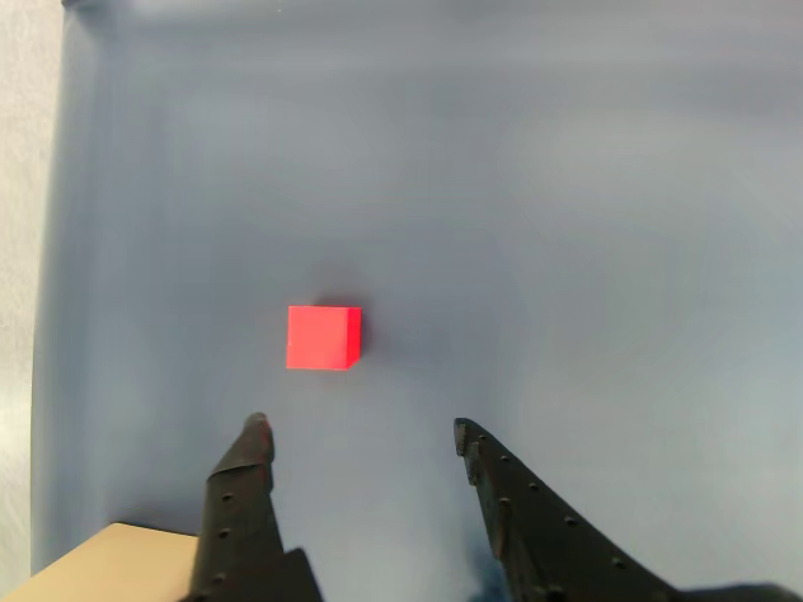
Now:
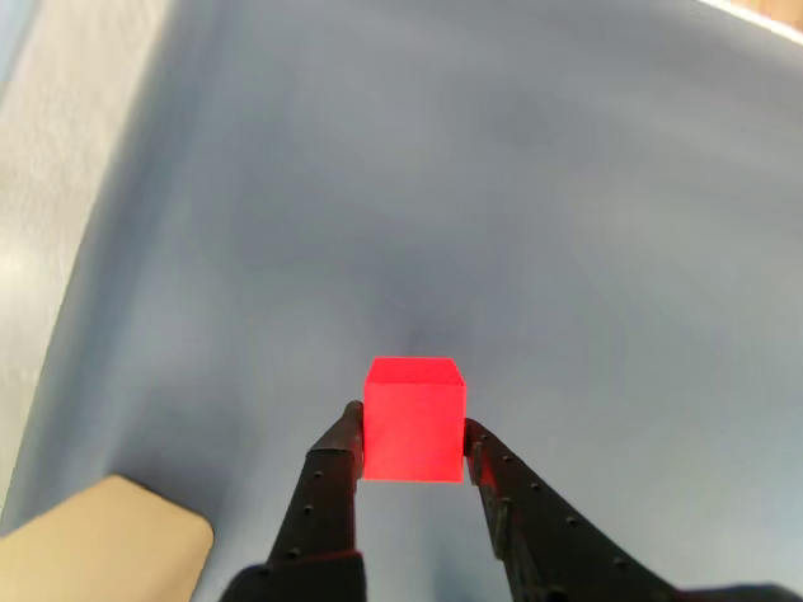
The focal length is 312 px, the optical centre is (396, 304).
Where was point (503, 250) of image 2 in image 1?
[408, 192]
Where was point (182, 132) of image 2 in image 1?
[115, 192]
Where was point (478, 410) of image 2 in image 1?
[438, 349]
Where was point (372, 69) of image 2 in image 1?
[243, 83]
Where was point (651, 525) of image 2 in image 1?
[670, 419]
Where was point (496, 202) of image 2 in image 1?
[385, 152]
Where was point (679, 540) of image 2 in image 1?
[712, 429]
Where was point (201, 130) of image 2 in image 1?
[128, 185]
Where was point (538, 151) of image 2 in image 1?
[407, 93]
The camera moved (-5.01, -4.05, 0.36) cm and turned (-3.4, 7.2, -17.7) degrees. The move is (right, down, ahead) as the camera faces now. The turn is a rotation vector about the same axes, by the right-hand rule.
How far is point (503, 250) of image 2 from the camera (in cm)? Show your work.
Match in image 1: (408, 192)
Lens distortion: small
Corrected for the turn = (408, 192) rotated by (3.4, -7.2, 17.7) degrees = (406, 175)
Parallax in x = 406 − 503 = -97 px
Pixels from centre = 406 − 396 = 10 px
Depth = (focal length × move right − pixels from centre × move ahead) / parallax = (312 × (-5.01) − 10 × 0.36) / (-97) = (-1563.12 − 3.6) / (-97) = -1566.72 / (-97) = 16.2 cm
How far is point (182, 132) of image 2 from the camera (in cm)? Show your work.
Match in image 1: (115, 192)
Lens distortion: small
Corrected for the turn = (115, 192) rotated by (3.4, -7.2, 17.7) degrees = (85, 53)
Parallax in x = 85 − 182 = -97 px
Pixels from centre = 85 − 396 = -311 px
Depth = (focal length × move right − pixels from centre × move ahead) / parallax = (312 × (-5.01) − (-311) × 0.36) / (-97) = (-1563.12 − (-111.96)) / (-97) = -1451.16 / (-97) = 15.0 cm
